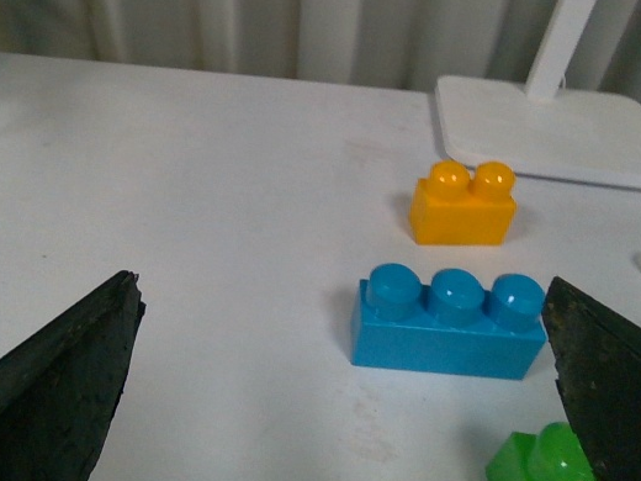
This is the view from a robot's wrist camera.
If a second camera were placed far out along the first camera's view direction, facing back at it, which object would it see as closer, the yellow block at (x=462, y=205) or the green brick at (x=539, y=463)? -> the yellow block
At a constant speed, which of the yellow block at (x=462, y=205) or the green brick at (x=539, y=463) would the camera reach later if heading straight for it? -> the yellow block
